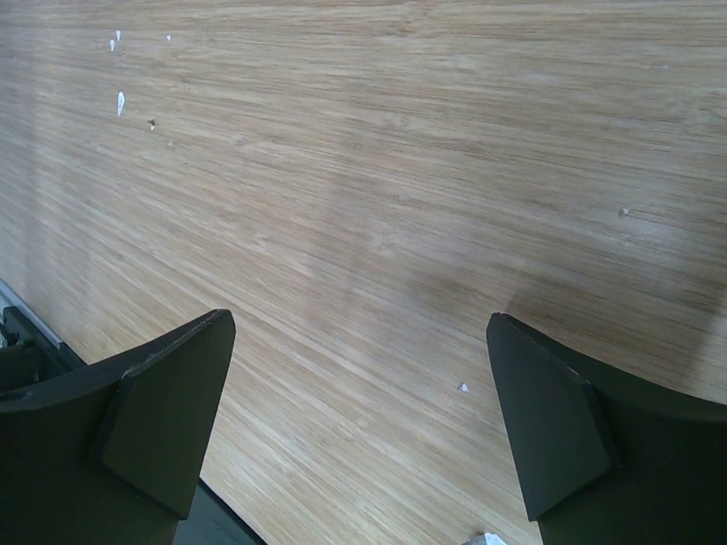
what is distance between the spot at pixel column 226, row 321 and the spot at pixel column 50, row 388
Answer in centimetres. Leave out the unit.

6.6

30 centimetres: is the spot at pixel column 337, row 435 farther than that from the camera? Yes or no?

no

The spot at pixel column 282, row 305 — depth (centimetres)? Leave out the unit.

22.5

